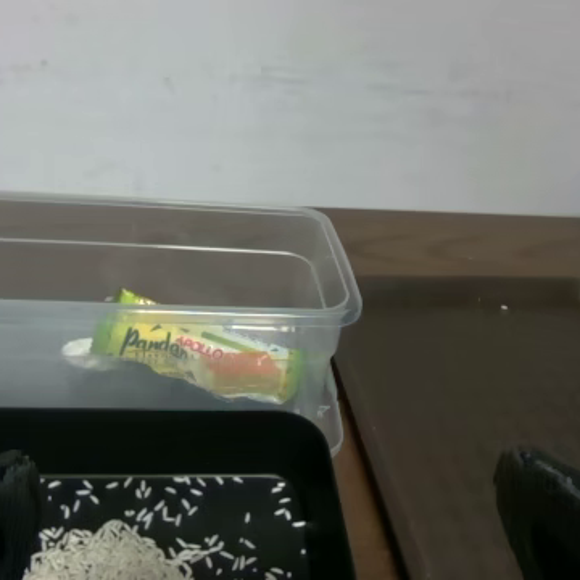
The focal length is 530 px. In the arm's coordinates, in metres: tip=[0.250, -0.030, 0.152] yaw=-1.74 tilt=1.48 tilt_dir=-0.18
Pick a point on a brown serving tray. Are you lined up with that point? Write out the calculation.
Brown serving tray: pixel (492, 363)
Where the gripper would land if lowered vertically: below the image
Offset right in the image ~ 0.185 m
Offset up in the image ~ 0.241 m
Image right, in the arm's axes = (cos(yaw), sin(yaw)) = (cos(-1.74), sin(-1.74)) = (-0.168, -0.986)
Image up, in the arm's axes = (-sin(yaw), cos(yaw)) = (0.986, -0.168)
Move = offset right * image right + offset up * image up = 0.185 * (-0.168, -0.986) + 0.241 * (0.986, -0.168) = (0.207, -0.223) m
New position = tip + move = (0.250, -0.030) + (0.207, -0.223) = (0.457, -0.253) m
Length of the move = sqrt(0.207**2 + (-0.223)**2) = 0.304 m
Lined up (within 0.02 m)? 0.304 >= 0.02, so no
